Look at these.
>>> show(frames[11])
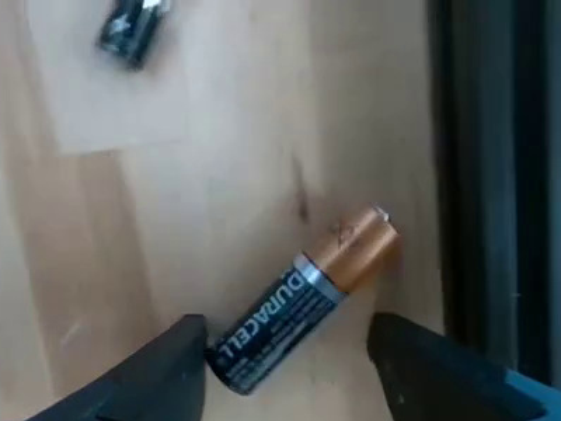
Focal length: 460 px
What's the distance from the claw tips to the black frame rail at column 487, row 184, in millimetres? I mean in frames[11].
51 mm

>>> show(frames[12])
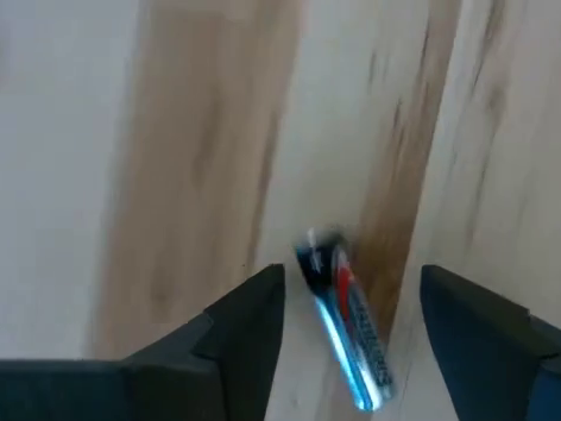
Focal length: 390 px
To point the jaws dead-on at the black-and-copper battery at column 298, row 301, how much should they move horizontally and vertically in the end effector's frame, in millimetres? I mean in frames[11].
2 mm left / 14 mm up

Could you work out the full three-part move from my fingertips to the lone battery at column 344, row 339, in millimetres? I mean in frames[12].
4 mm left / 11 mm down / 10 mm back

